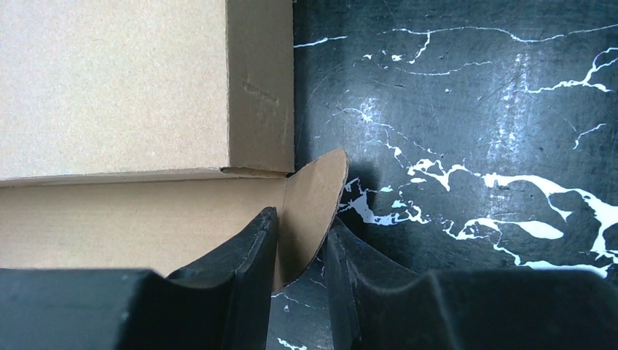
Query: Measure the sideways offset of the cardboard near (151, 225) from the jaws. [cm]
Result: 8.1 left
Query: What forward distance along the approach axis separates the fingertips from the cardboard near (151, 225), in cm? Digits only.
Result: 0.8
